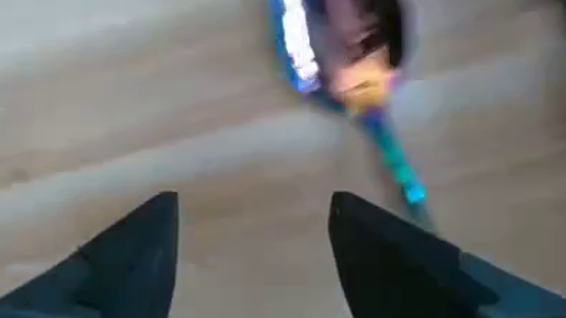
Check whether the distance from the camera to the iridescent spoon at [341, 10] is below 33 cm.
Yes
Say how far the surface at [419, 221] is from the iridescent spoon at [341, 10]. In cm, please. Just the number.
7.5
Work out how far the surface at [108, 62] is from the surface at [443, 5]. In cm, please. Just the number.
12.0
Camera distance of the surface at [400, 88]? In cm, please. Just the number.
16.8
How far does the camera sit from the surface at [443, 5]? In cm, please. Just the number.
17.1
